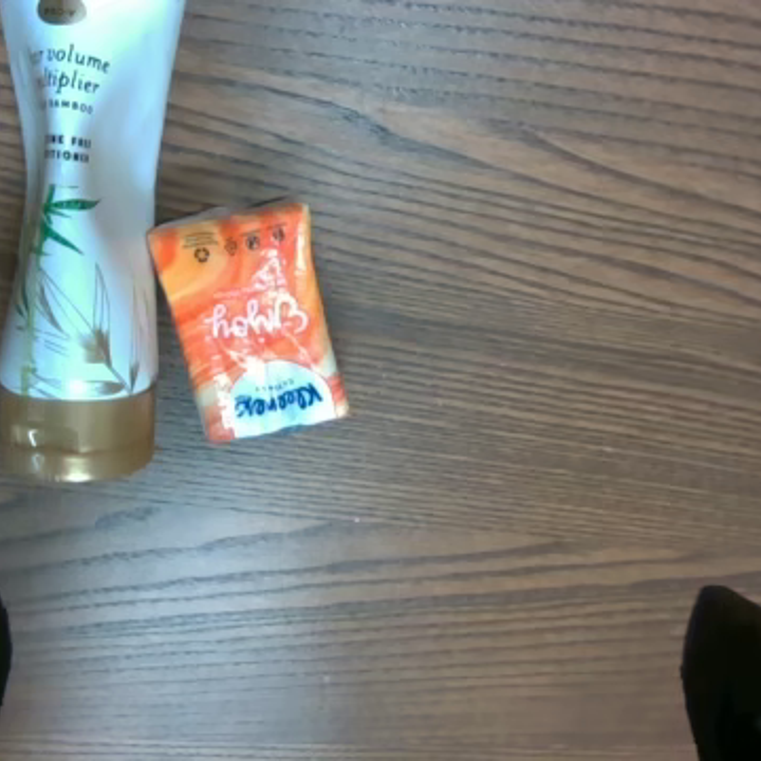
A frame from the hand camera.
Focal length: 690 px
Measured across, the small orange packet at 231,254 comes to 4.6 cm.
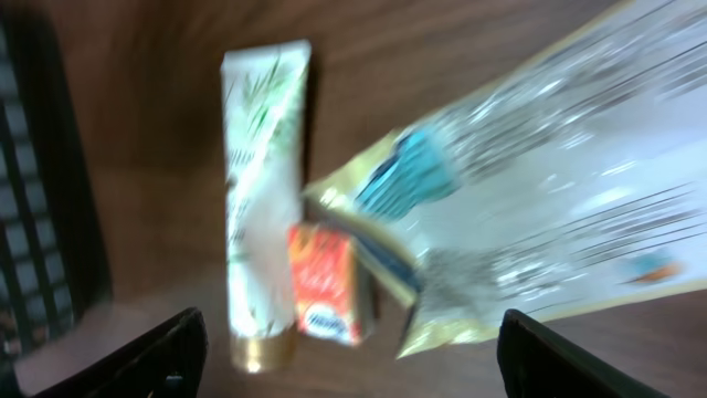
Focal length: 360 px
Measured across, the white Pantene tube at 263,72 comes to 5.0 cm.
